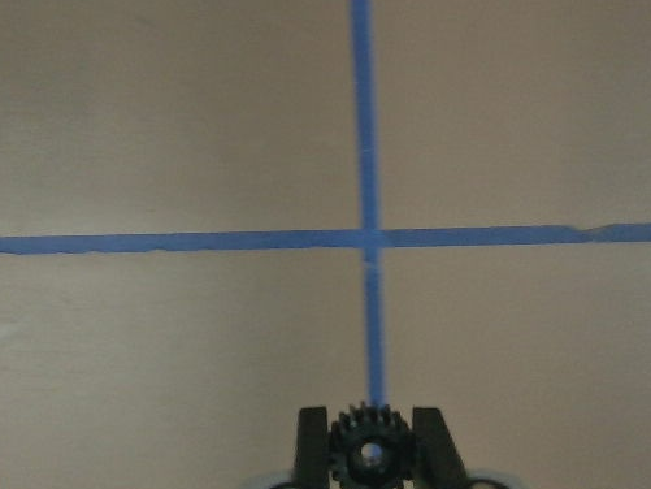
1. distance camera the point at column 269, row 151
[A] 0.565 m
[B] 0.317 m
[B] 0.317 m
2. distance camera the point at column 464, row 412
[A] 0.350 m
[B] 0.205 m
[A] 0.350 m
3. distance camera the point at column 433, row 70
[A] 0.212 m
[B] 0.629 m
[C] 0.305 m
[D] 0.438 m
[C] 0.305 m
4. distance camera the point at column 94, row 22
[A] 0.081 m
[B] 0.156 m
[C] 0.304 m
[D] 0.590 m
[C] 0.304 m
5. distance camera the point at column 40, row 289
[A] 0.339 m
[B] 0.091 m
[C] 0.176 m
[A] 0.339 m
6. distance camera the point at column 66, row 65
[A] 0.309 m
[B] 0.618 m
[A] 0.309 m
7. Using depth, how far is the point at column 94, row 22 from the point at column 230, row 191?
[A] 0.109 m
[B] 0.062 m
[A] 0.109 m
